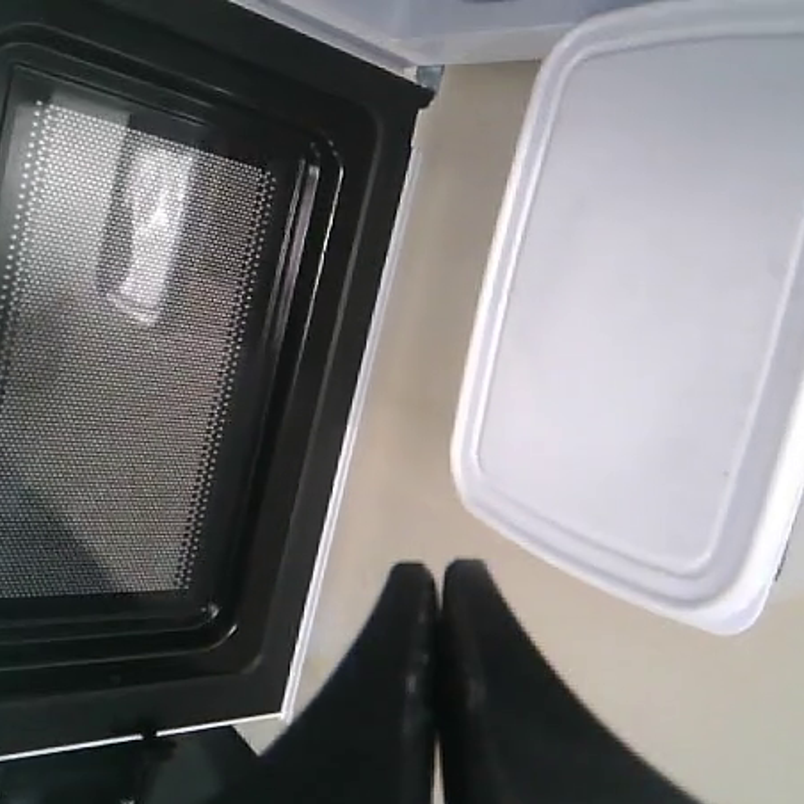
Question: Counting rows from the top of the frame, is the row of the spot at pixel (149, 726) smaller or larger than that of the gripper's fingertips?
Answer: larger

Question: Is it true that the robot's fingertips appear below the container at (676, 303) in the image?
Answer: yes

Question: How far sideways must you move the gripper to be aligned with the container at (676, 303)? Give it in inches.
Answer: 2.9 to the right

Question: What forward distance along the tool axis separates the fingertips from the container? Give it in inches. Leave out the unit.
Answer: 6.3

